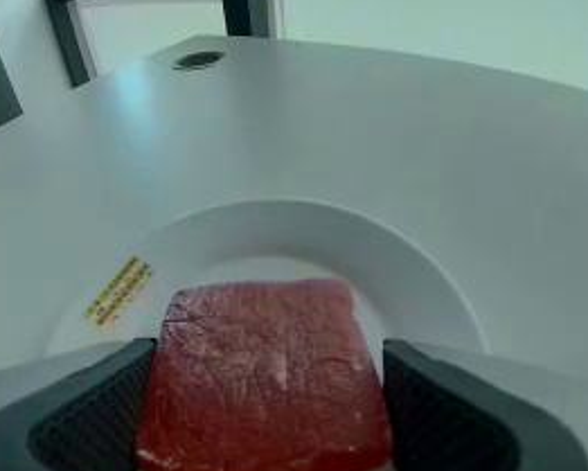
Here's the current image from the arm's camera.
- depth of the point at x=224, y=46: 41.2 cm
- lens-to-white plate at x=444, y=291 distance: 13.3 cm
- depth of the round grommet at x=197, y=57: 38.3 cm
